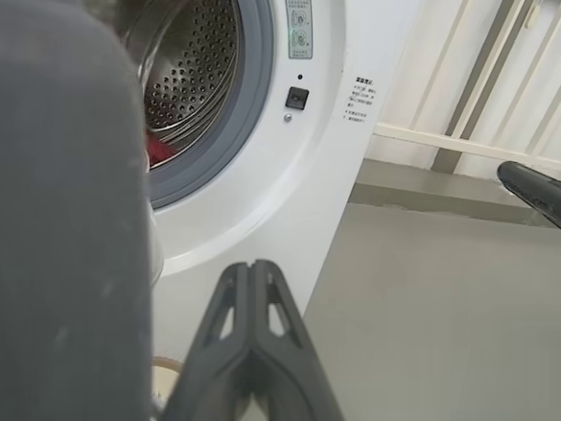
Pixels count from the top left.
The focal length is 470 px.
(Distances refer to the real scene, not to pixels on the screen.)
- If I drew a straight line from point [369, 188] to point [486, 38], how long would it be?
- 51.0 cm
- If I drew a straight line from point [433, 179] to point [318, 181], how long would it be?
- 108.3 cm
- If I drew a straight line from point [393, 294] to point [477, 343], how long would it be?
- 18.5 cm
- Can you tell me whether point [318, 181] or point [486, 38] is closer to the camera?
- point [318, 181]
